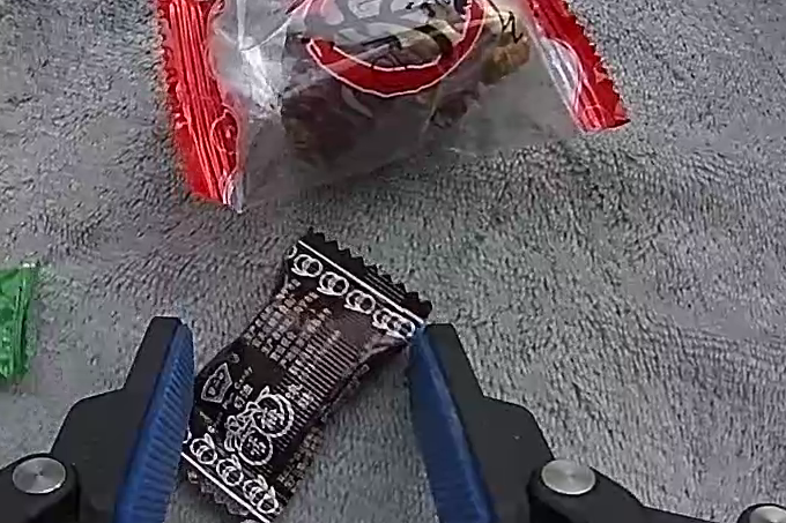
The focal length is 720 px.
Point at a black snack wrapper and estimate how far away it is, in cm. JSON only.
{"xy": [331, 320], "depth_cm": 12.2}
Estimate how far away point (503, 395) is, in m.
0.118
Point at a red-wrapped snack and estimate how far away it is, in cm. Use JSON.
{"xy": [349, 75], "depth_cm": 11.6}
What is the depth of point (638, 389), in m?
0.114
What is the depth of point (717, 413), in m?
0.110
